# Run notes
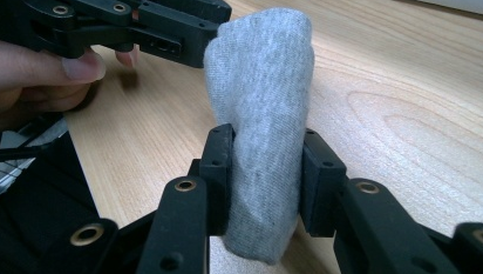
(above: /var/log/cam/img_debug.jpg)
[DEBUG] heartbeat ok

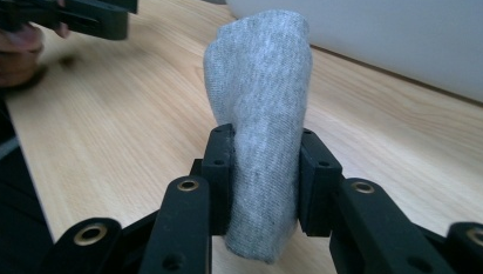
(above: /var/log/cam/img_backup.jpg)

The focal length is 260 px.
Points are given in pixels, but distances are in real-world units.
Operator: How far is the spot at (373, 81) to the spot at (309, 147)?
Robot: 10.8 cm
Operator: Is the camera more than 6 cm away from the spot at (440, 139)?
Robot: Yes
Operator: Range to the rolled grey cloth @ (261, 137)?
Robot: 7.9 cm
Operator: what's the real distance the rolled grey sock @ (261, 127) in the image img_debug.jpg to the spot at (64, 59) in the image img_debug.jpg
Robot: 11.7 cm
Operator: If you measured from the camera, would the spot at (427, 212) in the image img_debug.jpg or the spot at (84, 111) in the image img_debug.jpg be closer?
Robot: The spot at (427, 212) in the image img_debug.jpg
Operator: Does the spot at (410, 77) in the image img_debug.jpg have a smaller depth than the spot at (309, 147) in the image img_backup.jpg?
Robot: No
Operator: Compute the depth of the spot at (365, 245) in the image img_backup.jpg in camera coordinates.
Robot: 5.4 cm
